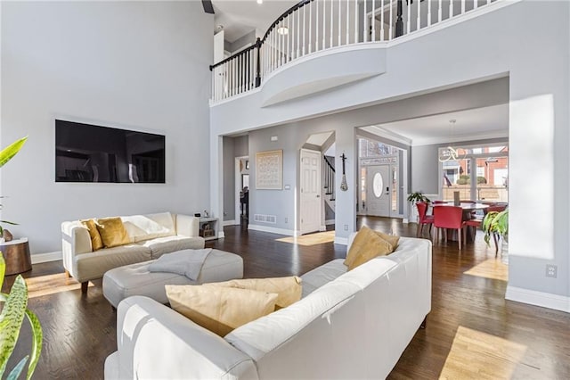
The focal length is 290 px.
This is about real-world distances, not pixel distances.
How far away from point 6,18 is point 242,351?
588 cm

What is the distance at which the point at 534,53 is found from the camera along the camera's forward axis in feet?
9.23

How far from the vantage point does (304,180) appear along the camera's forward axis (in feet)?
22.8

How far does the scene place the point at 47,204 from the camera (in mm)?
4469

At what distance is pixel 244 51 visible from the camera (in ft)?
19.6

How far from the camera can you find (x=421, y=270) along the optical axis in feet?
7.11

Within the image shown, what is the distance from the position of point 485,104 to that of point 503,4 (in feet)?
4.40

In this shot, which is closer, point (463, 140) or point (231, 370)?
point (231, 370)

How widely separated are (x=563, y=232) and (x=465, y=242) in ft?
10.4

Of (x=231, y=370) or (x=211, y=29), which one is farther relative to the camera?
(x=211, y=29)

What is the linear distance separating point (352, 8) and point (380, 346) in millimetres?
6459

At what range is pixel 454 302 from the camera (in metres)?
2.88

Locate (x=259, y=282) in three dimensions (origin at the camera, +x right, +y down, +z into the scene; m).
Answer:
(-0.12, 0.42, 1.33)

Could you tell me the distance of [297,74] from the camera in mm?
4277

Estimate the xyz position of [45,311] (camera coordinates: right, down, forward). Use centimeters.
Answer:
(-222, 113, 268)

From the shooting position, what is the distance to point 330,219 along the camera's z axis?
8555mm

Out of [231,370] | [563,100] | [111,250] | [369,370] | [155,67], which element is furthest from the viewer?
[155,67]

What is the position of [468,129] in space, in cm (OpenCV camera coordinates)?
(475, -156, 751)

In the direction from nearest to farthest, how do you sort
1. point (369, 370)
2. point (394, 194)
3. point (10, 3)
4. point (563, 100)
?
1. point (369, 370)
2. point (563, 100)
3. point (10, 3)
4. point (394, 194)

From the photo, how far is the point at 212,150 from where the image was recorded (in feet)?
21.6

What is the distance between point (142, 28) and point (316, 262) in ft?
17.6

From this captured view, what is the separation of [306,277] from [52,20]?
5.49 meters

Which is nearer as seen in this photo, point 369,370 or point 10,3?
point 369,370
